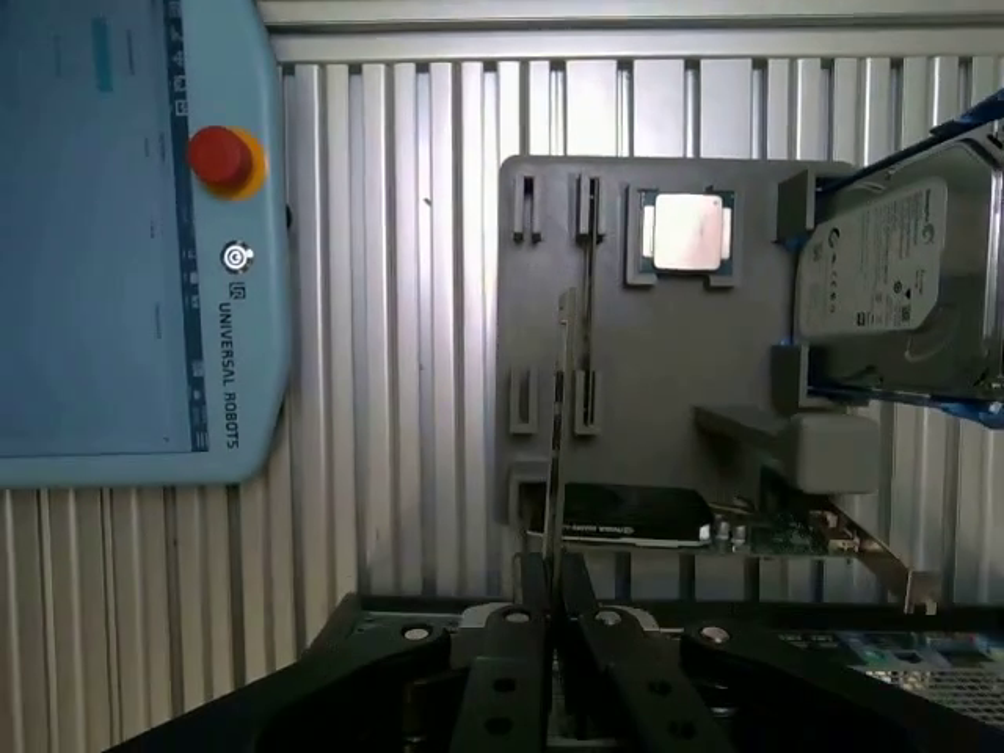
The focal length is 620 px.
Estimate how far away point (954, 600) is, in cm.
37.5
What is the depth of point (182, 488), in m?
0.377
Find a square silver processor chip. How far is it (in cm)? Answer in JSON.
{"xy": [687, 226], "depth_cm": 34.5}
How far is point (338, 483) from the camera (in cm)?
37.6
